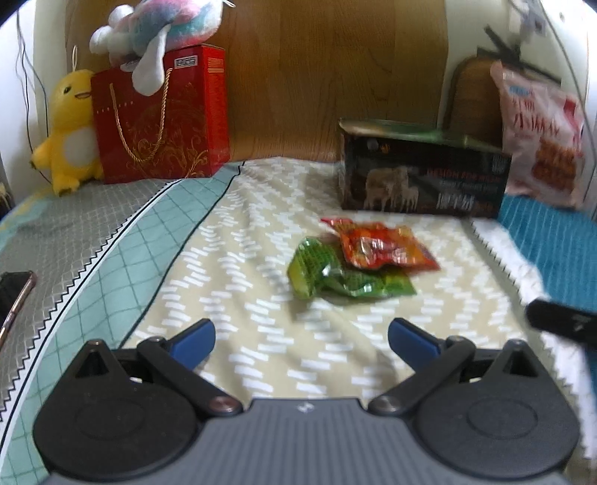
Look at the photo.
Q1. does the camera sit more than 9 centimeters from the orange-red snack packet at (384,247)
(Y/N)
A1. Y

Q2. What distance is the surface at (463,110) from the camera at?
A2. 36.0 centimeters

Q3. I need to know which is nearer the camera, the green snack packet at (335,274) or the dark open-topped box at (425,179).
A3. the green snack packet

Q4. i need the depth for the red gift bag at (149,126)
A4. 33.4 centimeters

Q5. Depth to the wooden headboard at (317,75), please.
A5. 37.5 centimeters

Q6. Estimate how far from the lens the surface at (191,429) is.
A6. 4.7 centimeters

